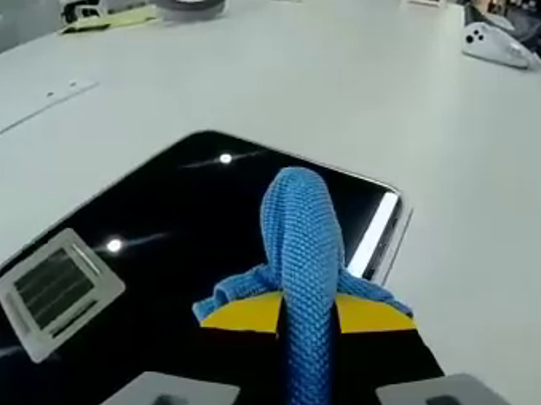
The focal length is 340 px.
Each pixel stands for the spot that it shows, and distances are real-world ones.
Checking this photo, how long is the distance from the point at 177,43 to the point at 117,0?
2.273 meters

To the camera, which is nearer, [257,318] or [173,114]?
[257,318]

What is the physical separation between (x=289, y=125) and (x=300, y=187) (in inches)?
5.47

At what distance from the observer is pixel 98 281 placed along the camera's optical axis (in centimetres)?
14.4

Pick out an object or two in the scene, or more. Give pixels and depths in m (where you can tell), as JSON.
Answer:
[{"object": "white table", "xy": [404, 94], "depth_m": 0.319}, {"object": "mirror", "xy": [134, 284]}, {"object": "blue cleaning cloth", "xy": [299, 238], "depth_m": 0.120}]

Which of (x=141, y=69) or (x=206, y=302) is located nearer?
(x=206, y=302)

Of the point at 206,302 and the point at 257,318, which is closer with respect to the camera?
the point at 257,318

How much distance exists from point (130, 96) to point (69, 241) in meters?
0.211

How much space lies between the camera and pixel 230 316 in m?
0.094

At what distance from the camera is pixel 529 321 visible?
0.120m

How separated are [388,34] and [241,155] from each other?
0.494 meters

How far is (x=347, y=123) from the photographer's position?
0.268m

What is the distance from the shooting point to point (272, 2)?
0.863 metres

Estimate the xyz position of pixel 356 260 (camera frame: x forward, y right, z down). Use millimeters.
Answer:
(155, 40, 28)

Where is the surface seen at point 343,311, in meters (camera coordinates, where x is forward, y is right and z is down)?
(0.095, 0.021, 0.033)

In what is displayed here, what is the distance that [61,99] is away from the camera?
0.326m

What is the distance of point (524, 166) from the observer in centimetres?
21.6

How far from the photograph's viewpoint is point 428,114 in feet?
0.930
